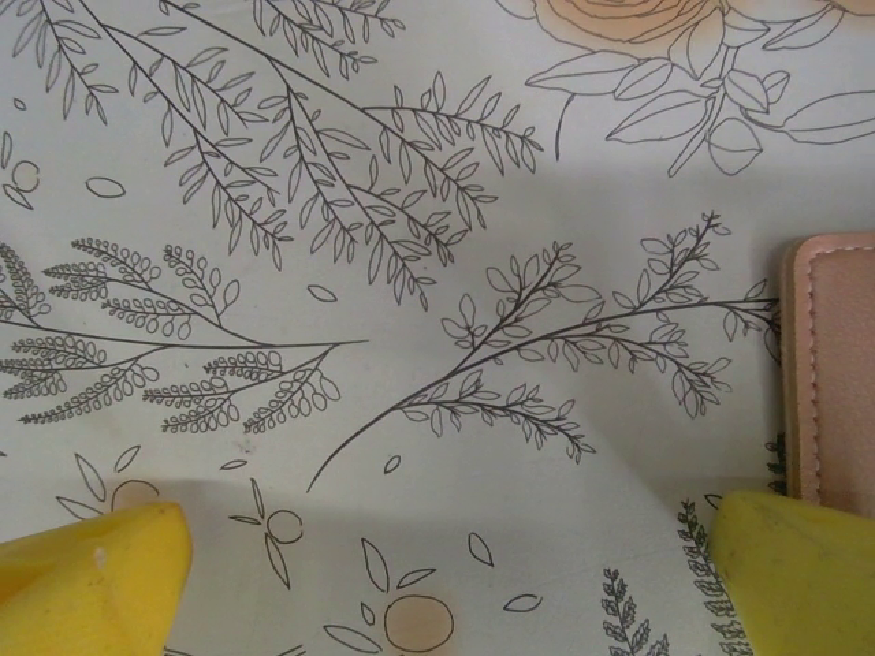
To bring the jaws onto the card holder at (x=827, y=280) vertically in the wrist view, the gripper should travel 4 cm up.
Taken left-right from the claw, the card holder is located 6 cm to the right.
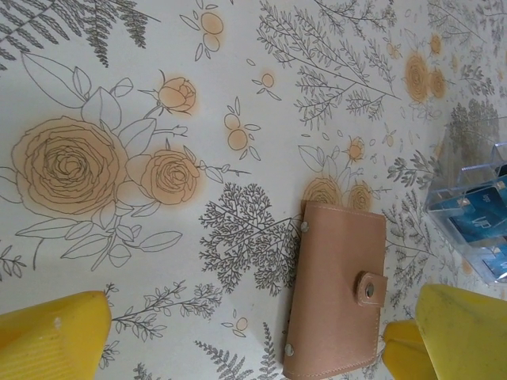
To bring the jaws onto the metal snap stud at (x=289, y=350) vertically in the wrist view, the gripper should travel 9 cm down.
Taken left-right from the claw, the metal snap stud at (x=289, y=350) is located 2 cm to the right.
